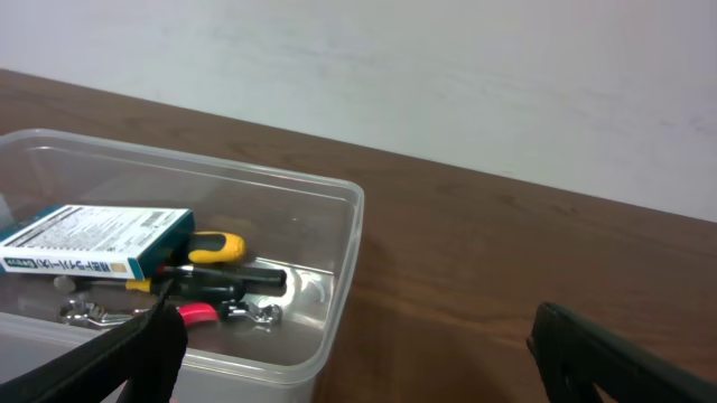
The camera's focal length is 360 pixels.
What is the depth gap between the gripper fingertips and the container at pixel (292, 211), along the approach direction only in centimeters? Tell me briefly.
22.3 cm from the fingertips.
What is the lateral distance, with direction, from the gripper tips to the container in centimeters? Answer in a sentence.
It comes to 5.8 cm to the left.
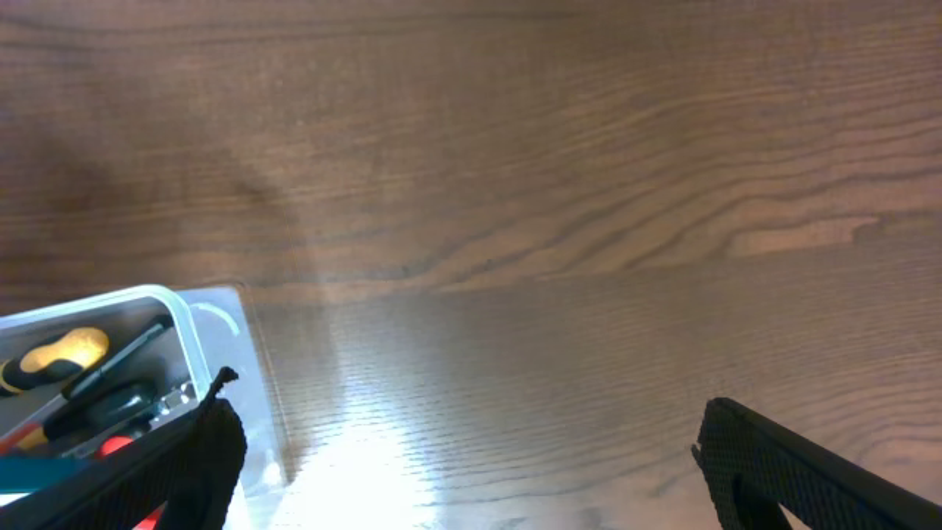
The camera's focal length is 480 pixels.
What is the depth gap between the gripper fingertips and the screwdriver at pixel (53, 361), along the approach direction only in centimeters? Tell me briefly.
18.6 cm from the fingertips.
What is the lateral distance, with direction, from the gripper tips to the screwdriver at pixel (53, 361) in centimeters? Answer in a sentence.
It comes to 27.7 cm to the left.
